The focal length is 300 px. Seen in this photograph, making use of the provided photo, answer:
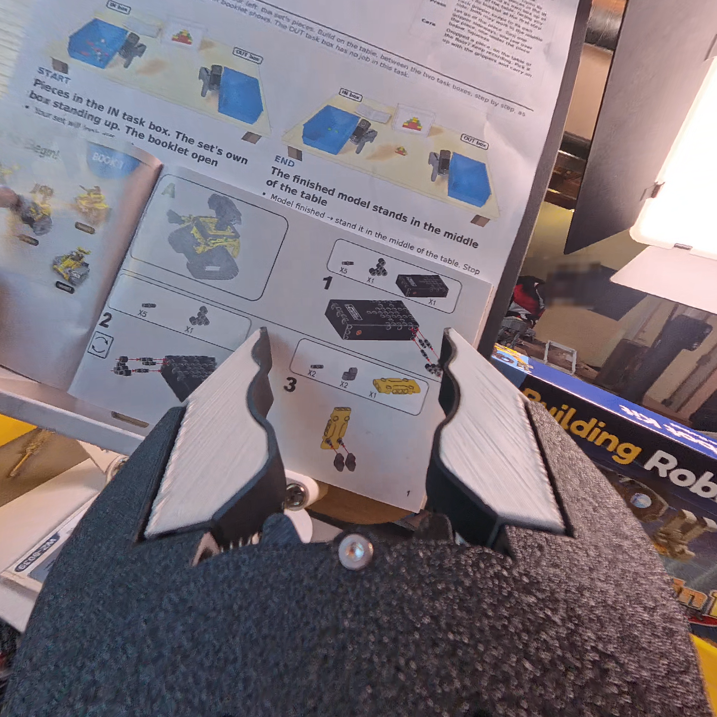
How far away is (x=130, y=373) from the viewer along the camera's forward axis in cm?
14.9

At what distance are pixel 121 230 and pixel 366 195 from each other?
0.417 feet

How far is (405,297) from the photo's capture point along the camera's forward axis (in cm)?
16.1

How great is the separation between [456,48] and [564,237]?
3999mm

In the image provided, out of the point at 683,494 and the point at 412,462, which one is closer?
the point at 412,462

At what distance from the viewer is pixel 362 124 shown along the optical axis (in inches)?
6.57

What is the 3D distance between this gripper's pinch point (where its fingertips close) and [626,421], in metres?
0.225

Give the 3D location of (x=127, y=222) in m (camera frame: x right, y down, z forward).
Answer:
(-0.118, -0.070, 0.154)

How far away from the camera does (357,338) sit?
0.517 feet

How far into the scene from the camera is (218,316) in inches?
6.06

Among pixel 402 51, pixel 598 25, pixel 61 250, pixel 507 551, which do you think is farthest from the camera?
pixel 598 25

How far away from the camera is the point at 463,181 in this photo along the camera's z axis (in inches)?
6.59

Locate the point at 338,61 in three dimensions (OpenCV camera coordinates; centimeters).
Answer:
(-1.1, -16.7, 16.9)

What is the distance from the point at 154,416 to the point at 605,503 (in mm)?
174

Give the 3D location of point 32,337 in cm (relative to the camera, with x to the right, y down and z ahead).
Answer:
(-15.6, -1.0, 14.4)

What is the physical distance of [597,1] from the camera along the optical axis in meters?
1.426

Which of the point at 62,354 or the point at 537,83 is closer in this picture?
the point at 62,354

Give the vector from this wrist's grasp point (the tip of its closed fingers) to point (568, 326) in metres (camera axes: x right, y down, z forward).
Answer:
(1.232, -0.171, 1.615)

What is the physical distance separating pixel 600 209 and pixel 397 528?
0.410 m

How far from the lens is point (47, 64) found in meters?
0.159

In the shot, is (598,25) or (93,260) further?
(598,25)

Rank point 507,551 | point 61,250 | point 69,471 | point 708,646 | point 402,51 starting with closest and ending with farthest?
point 507,551 < point 61,250 < point 402,51 < point 708,646 < point 69,471

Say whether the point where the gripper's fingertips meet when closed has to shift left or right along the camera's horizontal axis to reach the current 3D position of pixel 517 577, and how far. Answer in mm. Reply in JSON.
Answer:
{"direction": "right", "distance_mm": 26}

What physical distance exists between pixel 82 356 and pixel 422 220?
0.619ft

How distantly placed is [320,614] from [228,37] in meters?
0.255

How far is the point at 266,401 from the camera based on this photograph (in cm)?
10.5

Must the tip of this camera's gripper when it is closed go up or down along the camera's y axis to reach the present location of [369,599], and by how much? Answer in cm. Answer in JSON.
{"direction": "down", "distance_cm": 5.2}
